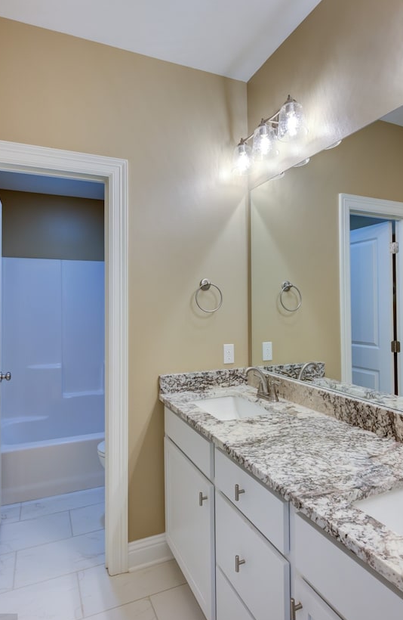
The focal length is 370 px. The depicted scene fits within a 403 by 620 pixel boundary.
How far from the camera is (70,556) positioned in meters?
1.96

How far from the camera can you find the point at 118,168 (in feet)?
5.96

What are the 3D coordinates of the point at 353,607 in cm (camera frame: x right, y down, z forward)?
(30, 58, 75)

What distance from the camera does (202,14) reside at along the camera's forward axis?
1627 mm

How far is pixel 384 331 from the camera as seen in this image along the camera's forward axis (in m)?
1.37

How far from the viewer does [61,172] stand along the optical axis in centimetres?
174

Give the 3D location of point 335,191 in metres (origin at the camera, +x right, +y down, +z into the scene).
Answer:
(0.57, -0.51, 1.57)

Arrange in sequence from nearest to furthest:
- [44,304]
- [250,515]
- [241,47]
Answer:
1. [250,515]
2. [241,47]
3. [44,304]

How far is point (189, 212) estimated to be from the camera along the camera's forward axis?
199 centimetres

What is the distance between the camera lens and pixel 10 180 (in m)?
2.79

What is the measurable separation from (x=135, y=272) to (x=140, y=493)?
3.73 feet

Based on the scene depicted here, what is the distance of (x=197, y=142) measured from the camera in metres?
2.01

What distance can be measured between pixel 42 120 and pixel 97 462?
2289 millimetres

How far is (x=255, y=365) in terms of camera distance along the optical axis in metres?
2.11

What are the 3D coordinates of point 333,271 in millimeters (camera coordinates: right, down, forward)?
(572, -167, 1589)

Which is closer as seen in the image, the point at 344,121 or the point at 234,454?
the point at 234,454

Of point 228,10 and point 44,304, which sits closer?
point 228,10

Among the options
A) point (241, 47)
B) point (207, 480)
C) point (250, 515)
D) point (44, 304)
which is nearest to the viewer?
point (250, 515)

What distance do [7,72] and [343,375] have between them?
200cm

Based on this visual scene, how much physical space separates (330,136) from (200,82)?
0.90 m

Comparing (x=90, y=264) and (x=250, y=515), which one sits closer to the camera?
(x=250, y=515)

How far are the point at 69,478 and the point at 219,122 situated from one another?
258 cm

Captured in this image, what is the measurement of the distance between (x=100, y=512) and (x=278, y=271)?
6.20 feet
